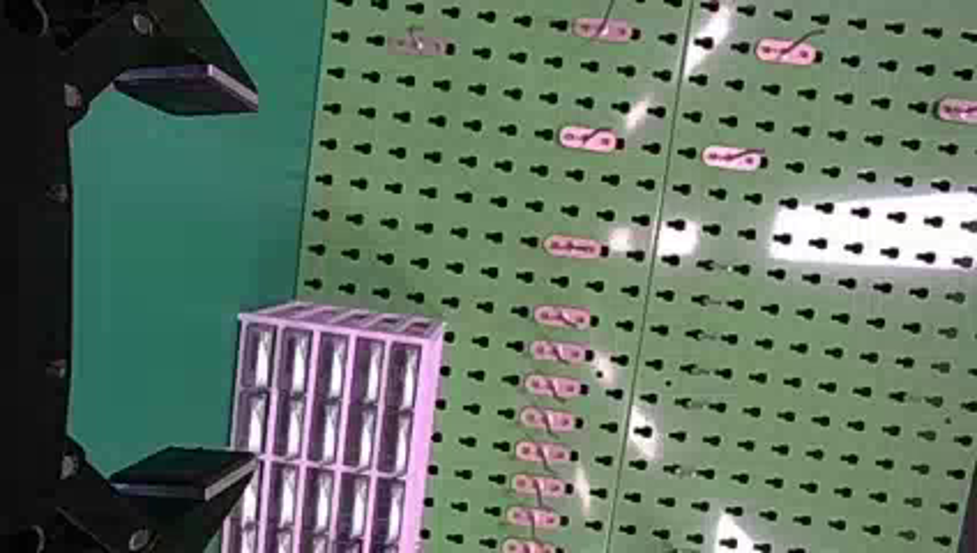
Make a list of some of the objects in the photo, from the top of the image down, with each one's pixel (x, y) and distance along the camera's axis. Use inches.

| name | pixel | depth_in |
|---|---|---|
| pink hook plate | [618, 31] | 26.4 |
| pink hook plate | [415, 44] | 26.9 |
| pink hook plate | [777, 51] | 26.2 |
| pink hook plate | [604, 141] | 27.0 |
| pink hook plate | [743, 160] | 26.6 |
| green metal pegboard | [736, 243] | 27.0 |
| pink hook plate | [556, 245] | 27.4 |
| pink hook plate | [551, 316] | 27.6 |
| pink hook plate | [570, 353] | 27.7 |
| pink hook plate | [542, 385] | 27.9 |
| pink hook plate | [538, 418] | 28.0 |
| pink hook plate | [531, 452] | 28.2 |
| pink hook plate | [549, 487] | 28.2 |
| pink hook plate | [524, 517] | 28.4 |

